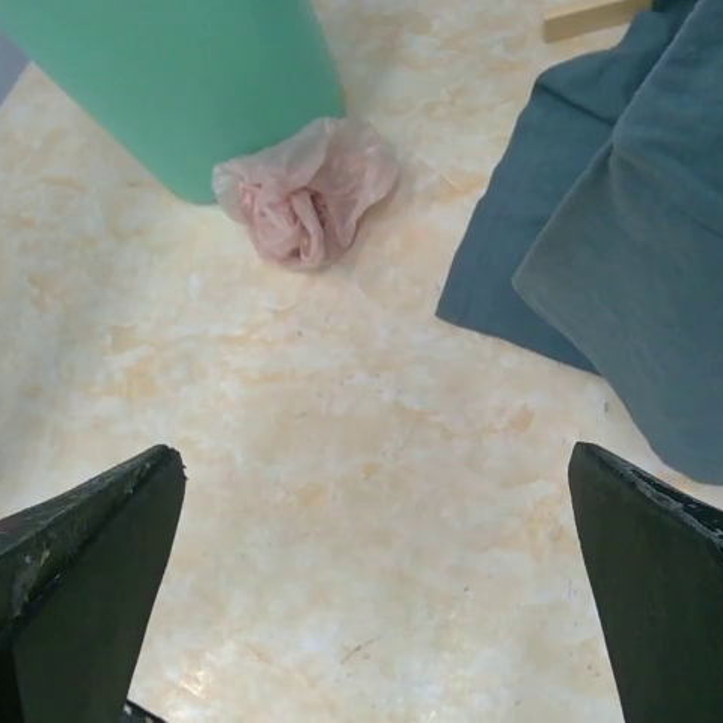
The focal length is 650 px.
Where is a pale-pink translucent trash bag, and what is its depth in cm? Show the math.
Location: (300, 189)
Opposite edges: (247, 226), (395, 158)
Size in the image = sqrt((395 - 247)^2 + (226 - 158)^2) = 163 px
Physical size: about 13.1 cm
Distance = focal length * physical size / size in the image = 650 * 13.1 / 163 = 52.2 cm
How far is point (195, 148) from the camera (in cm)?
52.3
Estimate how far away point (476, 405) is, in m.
0.466
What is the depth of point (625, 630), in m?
0.116
